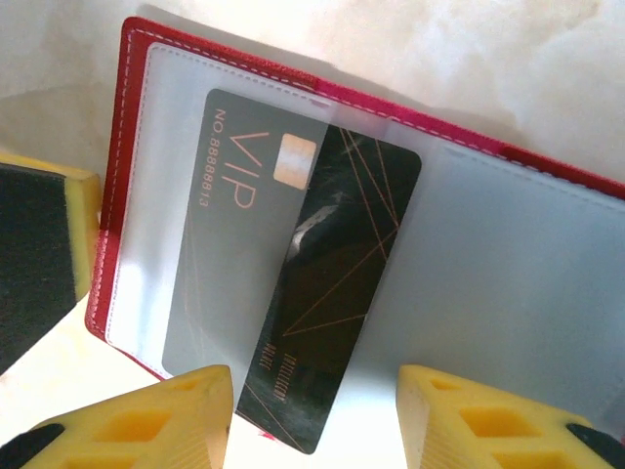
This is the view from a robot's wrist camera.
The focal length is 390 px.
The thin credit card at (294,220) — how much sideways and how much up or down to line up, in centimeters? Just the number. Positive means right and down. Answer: [-0.5, -3.5]
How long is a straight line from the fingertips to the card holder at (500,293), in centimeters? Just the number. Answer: 4.8
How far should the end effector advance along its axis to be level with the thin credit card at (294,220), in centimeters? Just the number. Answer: 2.0
